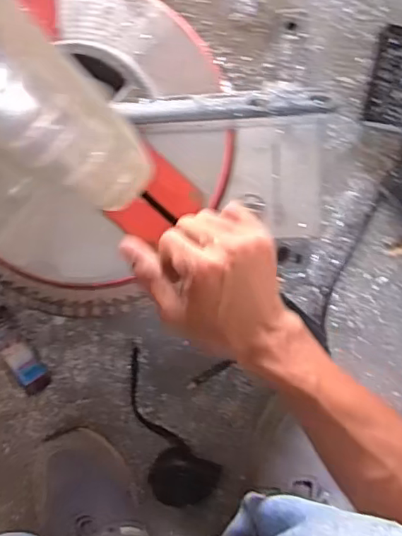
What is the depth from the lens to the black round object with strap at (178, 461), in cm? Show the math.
Edges: (130, 353), (219, 481)
Real span across the line of sight ≈ 17.6 cm
Span in pixels = sqrt((219 - 130)^2 + (481 - 353)^2) = 156 px
Focal length ≈ 530 px
Distance from the camera = focal length * real span / span in pixels = 530 * 17.6 / 156 = 59.8 cm
